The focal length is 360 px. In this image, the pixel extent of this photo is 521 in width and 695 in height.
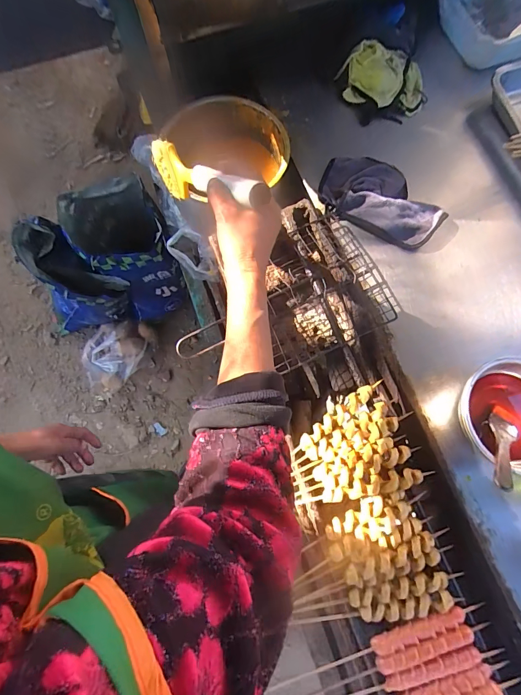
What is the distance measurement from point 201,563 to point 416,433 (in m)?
0.40

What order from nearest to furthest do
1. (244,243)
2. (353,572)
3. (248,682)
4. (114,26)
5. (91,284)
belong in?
1. (248,682)
2. (244,243)
3. (353,572)
4. (114,26)
5. (91,284)

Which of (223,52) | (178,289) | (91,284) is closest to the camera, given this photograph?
(223,52)

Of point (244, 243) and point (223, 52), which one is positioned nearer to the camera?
point (244, 243)

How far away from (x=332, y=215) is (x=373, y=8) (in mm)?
360

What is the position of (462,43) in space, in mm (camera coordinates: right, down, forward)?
(349, -524, 624)

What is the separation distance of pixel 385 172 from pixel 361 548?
1.926 feet

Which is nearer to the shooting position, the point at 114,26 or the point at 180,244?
the point at 114,26

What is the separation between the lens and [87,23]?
2.159 ft

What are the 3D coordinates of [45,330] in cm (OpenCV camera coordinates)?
(-76.3, -6.0, 128.2)

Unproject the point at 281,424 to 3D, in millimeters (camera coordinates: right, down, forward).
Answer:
(17, 65, 302)

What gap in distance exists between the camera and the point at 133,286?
103.0cm

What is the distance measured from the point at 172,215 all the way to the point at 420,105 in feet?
1.69

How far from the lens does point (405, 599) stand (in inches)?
18.12

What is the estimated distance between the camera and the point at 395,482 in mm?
494

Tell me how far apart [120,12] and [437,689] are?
1.03m

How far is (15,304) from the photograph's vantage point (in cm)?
130.0

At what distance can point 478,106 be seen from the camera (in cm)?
66.4

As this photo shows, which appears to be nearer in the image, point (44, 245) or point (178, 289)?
point (44, 245)

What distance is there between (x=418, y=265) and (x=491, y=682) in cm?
56.9

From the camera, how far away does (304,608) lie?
468 mm

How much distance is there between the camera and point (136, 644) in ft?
0.51

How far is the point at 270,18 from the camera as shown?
0.58 m
